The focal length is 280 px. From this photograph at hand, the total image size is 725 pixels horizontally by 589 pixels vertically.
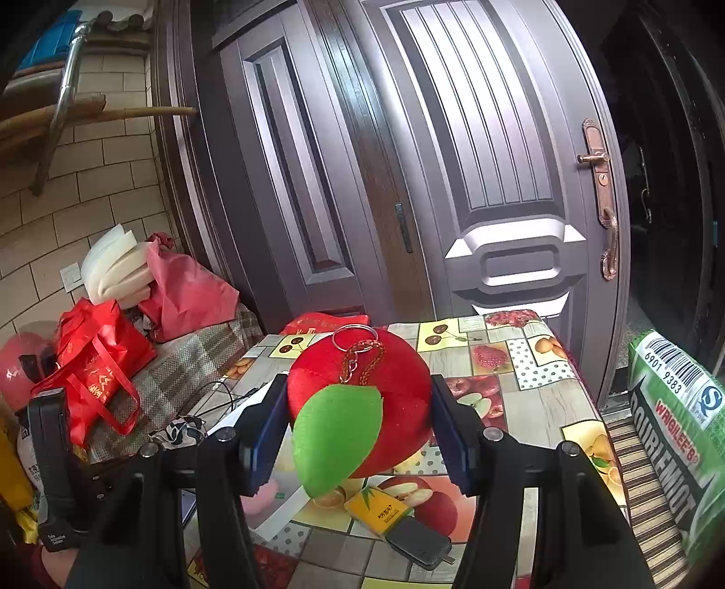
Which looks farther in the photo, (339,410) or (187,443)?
(187,443)

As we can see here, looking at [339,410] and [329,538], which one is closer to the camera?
[339,410]

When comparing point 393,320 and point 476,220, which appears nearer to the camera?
point 476,220

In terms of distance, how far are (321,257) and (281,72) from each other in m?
0.770

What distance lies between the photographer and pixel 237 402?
0.593 meters

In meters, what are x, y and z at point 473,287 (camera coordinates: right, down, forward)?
(0.388, -0.063, 0.894)

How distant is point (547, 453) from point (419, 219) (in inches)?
34.08

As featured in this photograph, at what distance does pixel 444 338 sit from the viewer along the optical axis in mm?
636

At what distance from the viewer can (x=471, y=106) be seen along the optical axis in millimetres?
646

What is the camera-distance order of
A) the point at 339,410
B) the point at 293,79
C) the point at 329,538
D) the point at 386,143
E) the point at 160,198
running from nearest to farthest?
the point at 339,410, the point at 329,538, the point at 386,143, the point at 293,79, the point at 160,198

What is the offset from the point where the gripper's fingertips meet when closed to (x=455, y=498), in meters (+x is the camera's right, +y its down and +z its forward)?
(0.122, 0.208, 0.150)

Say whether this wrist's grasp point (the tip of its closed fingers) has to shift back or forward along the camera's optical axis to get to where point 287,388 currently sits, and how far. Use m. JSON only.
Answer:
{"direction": "back", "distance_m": 0.028}

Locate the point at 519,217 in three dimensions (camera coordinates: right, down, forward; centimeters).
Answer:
(50.6, -28.3, 75.0)

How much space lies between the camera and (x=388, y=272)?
2.714ft

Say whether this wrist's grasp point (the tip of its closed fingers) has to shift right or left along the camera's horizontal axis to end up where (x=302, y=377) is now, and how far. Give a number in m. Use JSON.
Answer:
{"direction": "left", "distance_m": 0.022}

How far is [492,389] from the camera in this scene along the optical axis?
0.442m

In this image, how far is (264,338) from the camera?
2.832 feet

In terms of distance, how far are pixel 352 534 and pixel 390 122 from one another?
0.996 meters

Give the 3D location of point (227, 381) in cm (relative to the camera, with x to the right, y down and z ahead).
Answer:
(-35.7, 20.3, 67.7)

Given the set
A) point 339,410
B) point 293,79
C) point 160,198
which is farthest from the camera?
point 160,198

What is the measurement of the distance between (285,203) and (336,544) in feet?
3.362

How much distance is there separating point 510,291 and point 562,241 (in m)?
0.256

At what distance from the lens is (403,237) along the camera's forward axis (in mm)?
768

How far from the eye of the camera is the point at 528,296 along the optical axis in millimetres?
838

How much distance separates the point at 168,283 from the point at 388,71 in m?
0.949

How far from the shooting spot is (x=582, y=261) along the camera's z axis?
2.349ft

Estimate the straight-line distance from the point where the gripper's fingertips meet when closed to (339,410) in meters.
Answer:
0.048
